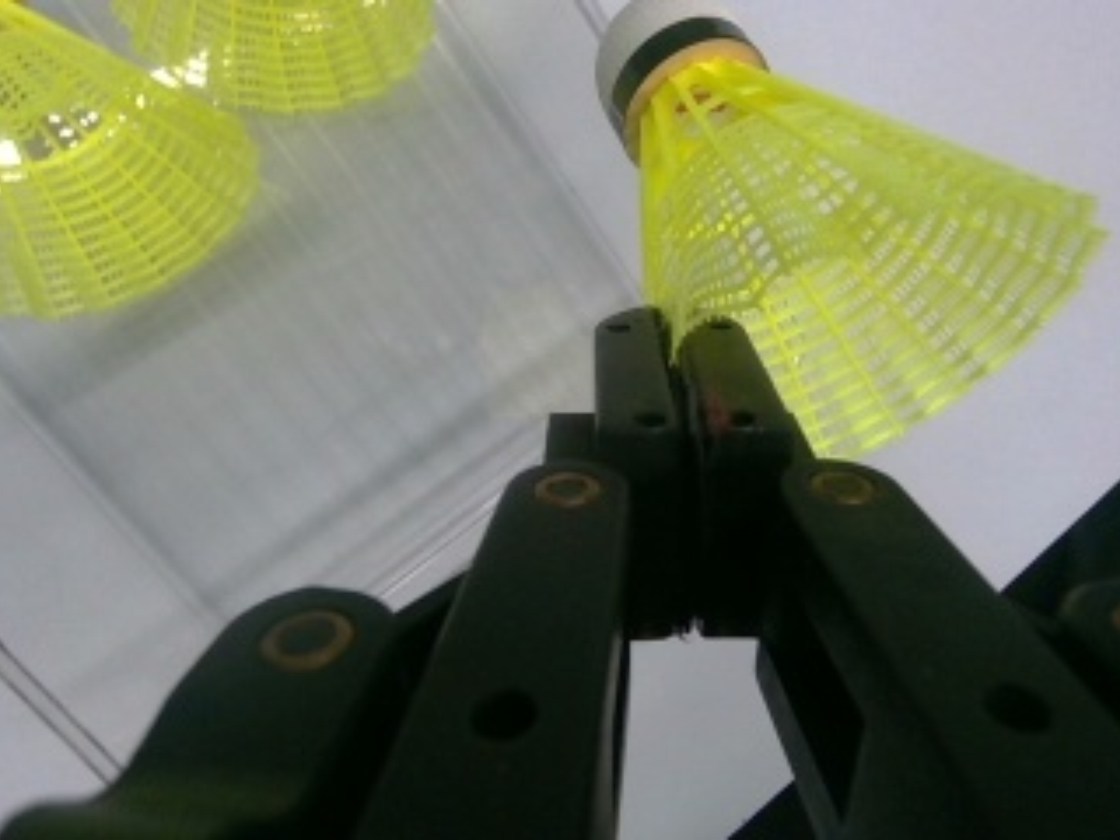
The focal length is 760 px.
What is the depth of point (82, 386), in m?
0.192
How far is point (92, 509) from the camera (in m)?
0.195
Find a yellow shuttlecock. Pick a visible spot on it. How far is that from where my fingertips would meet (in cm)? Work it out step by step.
Where the fingertips would meet: at (657, 387), depth ~ 10.8 cm
Yellow shuttlecock: at (285, 57), depth ~ 19.2 cm
Ahead = object depth - fingertip depth = 19.2 - 10.8 = 8.4 cm
Right of the fingertips ~ -9.1 cm
Down from the fingertips ~ -8.8 cm
Total distance = sqrt(ahead**2 + right**2 + down**2) = sqrt(8.4**2 + (-9.1)**2 + (-8.8)**2) = 15.2 cm
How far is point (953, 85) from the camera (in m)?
0.261
